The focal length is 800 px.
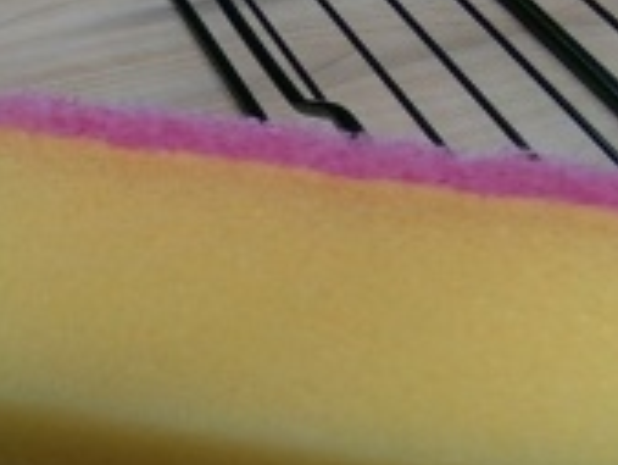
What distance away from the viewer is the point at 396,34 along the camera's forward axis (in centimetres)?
27.2

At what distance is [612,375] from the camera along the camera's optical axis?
0.170 ft

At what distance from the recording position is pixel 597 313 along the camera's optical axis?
54mm

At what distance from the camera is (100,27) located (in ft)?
0.834

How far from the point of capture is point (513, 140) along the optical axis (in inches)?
9.66

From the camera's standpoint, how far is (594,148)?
0.817ft

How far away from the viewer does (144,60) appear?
24.6 cm

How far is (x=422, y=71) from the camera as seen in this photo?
261 millimetres

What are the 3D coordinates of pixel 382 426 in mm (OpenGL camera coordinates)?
(4, -12, -48)

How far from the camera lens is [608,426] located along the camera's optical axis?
50 millimetres
